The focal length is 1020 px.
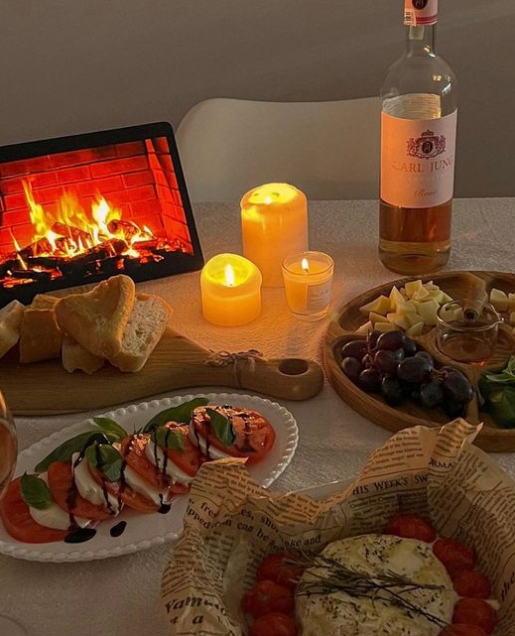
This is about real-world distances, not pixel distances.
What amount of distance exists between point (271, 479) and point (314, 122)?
1.06 meters

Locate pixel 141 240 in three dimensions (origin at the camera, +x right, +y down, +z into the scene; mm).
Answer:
(-167, -111, 1470)

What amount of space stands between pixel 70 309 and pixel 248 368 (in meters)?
0.23

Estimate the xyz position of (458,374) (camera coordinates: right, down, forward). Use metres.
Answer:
(0.22, 0.06, 1.09)

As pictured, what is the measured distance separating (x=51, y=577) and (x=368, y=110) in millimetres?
1196

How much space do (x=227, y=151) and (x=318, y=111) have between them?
0.19 m

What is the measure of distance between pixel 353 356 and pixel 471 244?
0.37 meters

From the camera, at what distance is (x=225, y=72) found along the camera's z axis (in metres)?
2.39

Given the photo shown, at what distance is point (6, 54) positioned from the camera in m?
2.35

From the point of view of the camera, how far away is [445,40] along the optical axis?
2.35 meters

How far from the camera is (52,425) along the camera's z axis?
1147 millimetres

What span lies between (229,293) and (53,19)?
1.26 metres

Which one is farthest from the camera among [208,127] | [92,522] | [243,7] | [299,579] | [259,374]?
[243,7]

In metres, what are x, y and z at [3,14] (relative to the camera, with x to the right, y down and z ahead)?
(-0.57, -0.68, 2.30)

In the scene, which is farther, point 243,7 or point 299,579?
point 243,7

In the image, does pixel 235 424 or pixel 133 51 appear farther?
pixel 133 51

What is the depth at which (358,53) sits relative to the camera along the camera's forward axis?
236cm

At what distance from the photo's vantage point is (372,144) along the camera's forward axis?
73.2 inches

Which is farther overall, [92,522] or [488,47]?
[488,47]

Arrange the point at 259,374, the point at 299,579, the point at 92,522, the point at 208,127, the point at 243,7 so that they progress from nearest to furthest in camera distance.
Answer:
the point at 299,579 < the point at 92,522 < the point at 259,374 < the point at 208,127 < the point at 243,7

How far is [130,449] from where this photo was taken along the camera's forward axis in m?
0.97

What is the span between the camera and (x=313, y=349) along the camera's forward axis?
1256mm

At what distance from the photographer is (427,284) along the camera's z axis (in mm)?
1340
